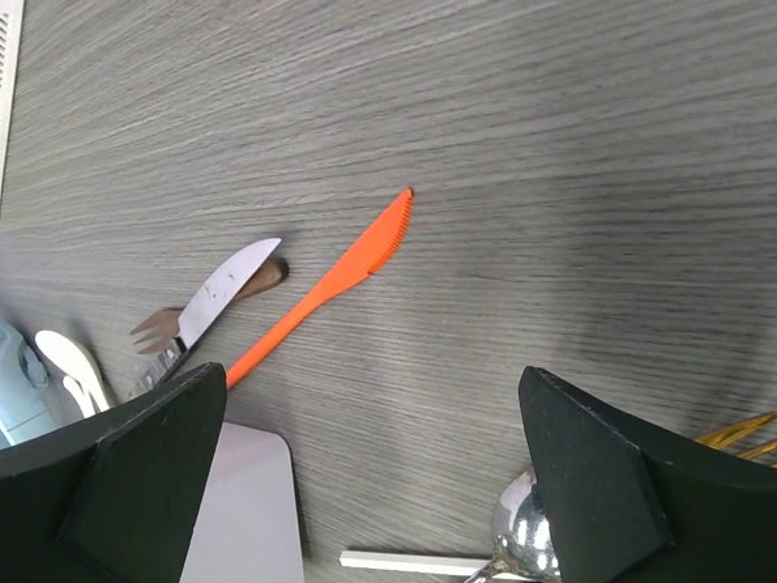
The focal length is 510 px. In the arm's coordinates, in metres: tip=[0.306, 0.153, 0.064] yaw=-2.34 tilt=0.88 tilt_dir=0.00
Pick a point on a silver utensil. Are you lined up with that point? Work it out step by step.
Silver utensil: pixel (524, 552)
Spot straight below the gripper: (457, 334)
Offset right in the picture ≈ 0.035 m
Offset up in the picture ≈ -0.072 m
Picture right, in the arm's axes = (cos(yaw), sin(yaw)) = (cos(-2.34), sin(-2.34)) = (-0.696, -0.718)
Picture up, in the arm's axes = (-sin(yaw), cos(yaw)) = (0.718, -0.696)
Move = offset right · picture right + offset up · picture up = 0.035 · (-0.696, -0.718) + (-0.072) · (0.718, -0.696) = (-0.076, 0.025) m
Goal = tip + move = (0.306, 0.153) + (-0.076, 0.025) = (0.230, 0.178) m
Length of the move = √((-0.076)² + 0.025²) = 0.080 m
Lined up (within 0.02 m)? 0.080 ≥ 0.02, so no
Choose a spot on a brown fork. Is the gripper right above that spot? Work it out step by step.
Brown fork: pixel (161, 327)
Spot straight below the gripper: (457, 334)
Offset right in the picture ≈ -0.207 m
Offset up in the picture ≈ -0.040 m
Picture right, in the arm's axes = (cos(yaw), sin(yaw)) = (cos(-2.34), sin(-2.34)) = (-0.696, -0.718)
Picture up, in the arm's axes = (-sin(yaw), cos(yaw)) = (0.718, -0.696)
Move = offset right · picture right + offset up · picture up = -0.207 · (-0.696, -0.718) + (-0.040) · (0.718, -0.696) = (0.115, 0.176) m
Goal = tip + move = (0.306, 0.153) + (0.115, 0.176) = (0.421, 0.329) m
Length of the move = √(0.115² + 0.176²) = 0.210 m
Lined up (within 0.02 m)? 0.210 ≥ 0.02, so no
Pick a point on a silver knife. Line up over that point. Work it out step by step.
Silver knife: pixel (234, 273)
Spot straight below the gripper: (457, 334)
Offset right in the picture ≈ -0.113 m
Offset up in the picture ≈ 0.007 m
Picture right, in the arm's axes = (cos(yaw), sin(yaw)) = (cos(-2.34), sin(-2.34)) = (-0.696, -0.718)
Picture up, in the arm's axes = (-sin(yaw), cos(yaw)) = (0.718, -0.696)
Move = offset right · picture right + offset up · picture up = -0.113 · (-0.696, -0.718) + 0.007 · (0.718, -0.696) = (0.084, 0.076) m
Goal = tip + move = (0.306, 0.153) + (0.084, 0.076) = (0.390, 0.229) m
Length of the move = √(0.084² + 0.076²) = 0.113 m
Lined up already (within 0.02 m)? 0.113 ≥ 0.02, so no
